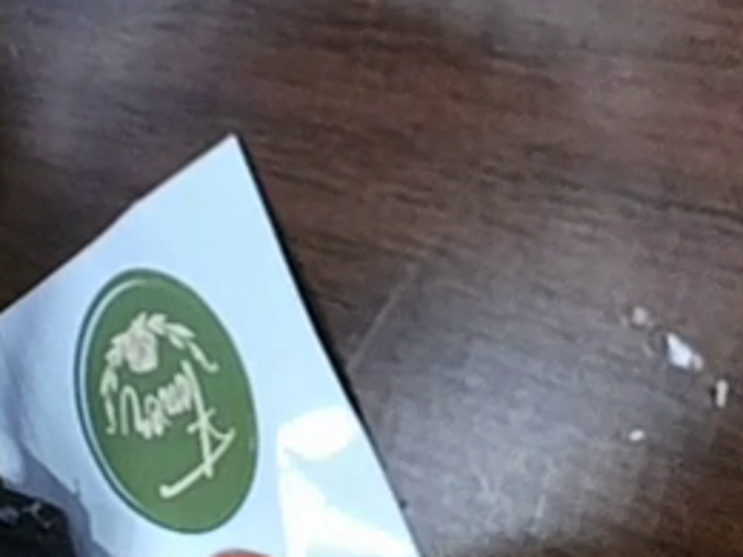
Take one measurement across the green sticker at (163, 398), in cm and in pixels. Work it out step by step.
Physical size: about 3.2 cm
Endpoints: (122, 274), (207, 528)
Size in pixels = sqrt((207 - 122)^2 + (528 - 274)^2) = 268 px
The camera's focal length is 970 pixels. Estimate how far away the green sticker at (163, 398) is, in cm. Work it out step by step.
Depth = focal length * physical size / size in pixels = 970 * 3.2 / 268 = 11.6 cm
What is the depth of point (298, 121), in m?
0.099
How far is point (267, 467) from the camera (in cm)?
10.5
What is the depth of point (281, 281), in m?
0.102
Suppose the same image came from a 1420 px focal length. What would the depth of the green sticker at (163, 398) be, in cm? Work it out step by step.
Depth = focal length * physical size / size in pixels = 1420 * 3.2 / 268 = 17.0 cm
